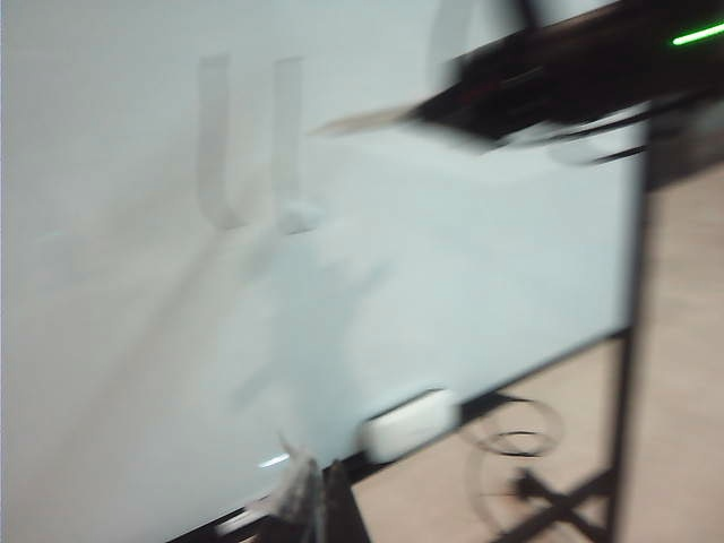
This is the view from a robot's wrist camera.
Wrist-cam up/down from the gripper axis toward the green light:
up
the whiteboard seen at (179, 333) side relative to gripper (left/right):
left
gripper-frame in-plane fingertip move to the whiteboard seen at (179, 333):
left by 18.3 cm / down by 21.7 cm
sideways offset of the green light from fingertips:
right by 16.5 cm
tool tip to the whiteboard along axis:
34.6 cm
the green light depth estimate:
24.3 cm
